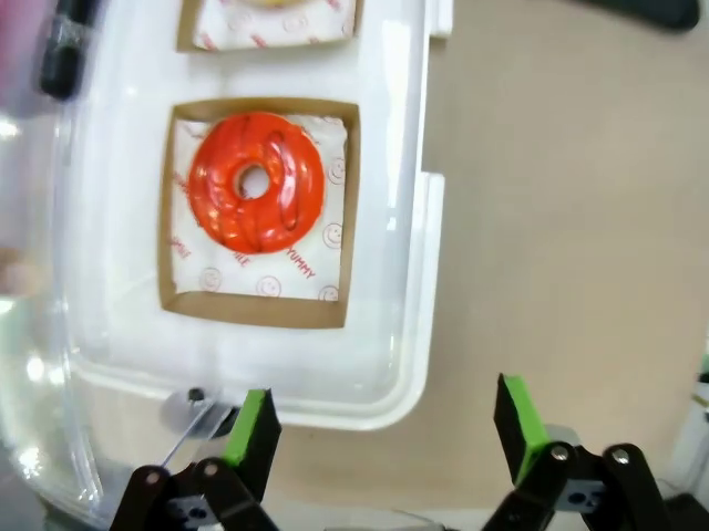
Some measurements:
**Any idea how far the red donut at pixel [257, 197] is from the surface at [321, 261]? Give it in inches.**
2.6

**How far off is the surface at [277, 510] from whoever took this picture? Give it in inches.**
12.6

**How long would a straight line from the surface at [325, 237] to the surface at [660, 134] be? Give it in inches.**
11.7

